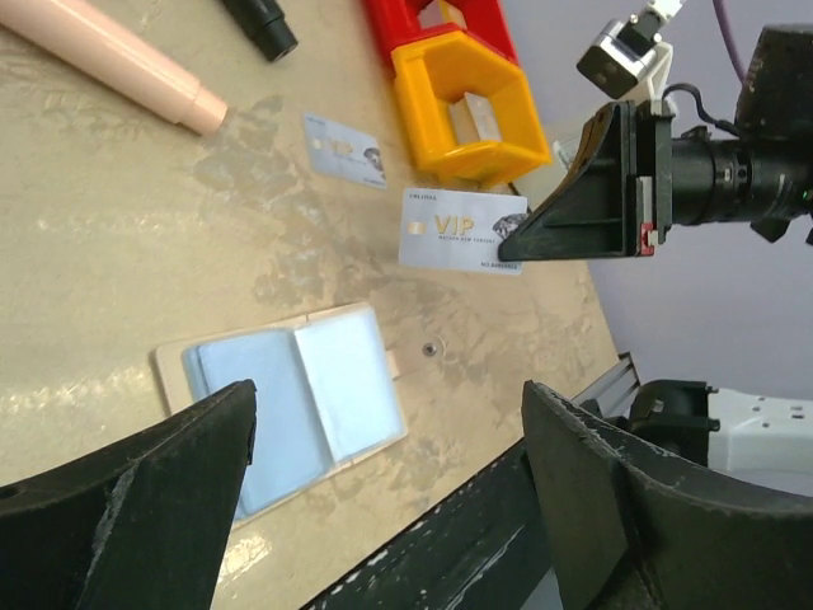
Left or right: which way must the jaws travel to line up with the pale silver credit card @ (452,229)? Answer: right
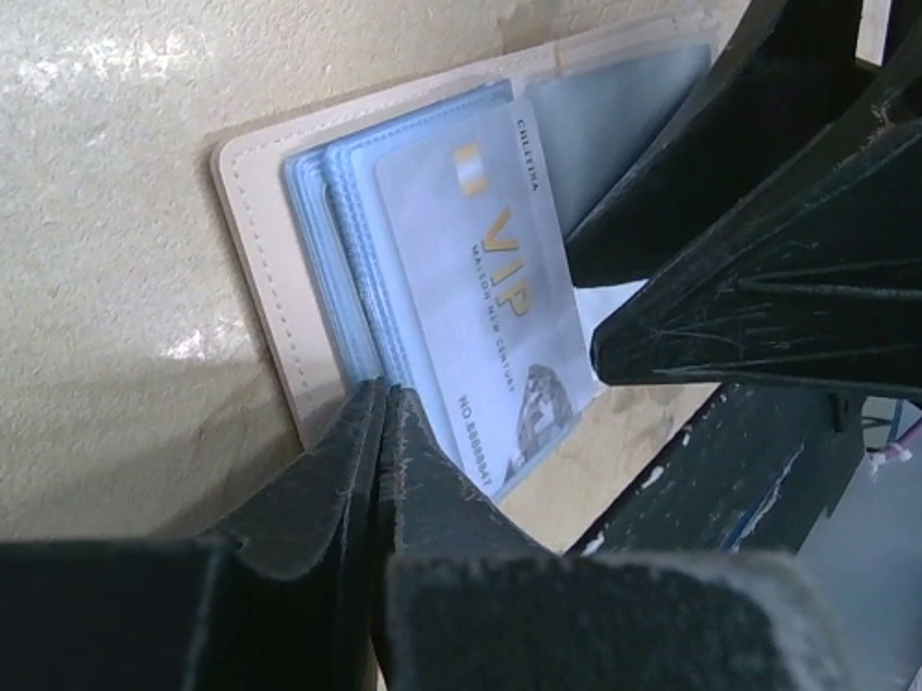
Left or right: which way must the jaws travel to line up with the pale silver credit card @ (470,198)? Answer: right
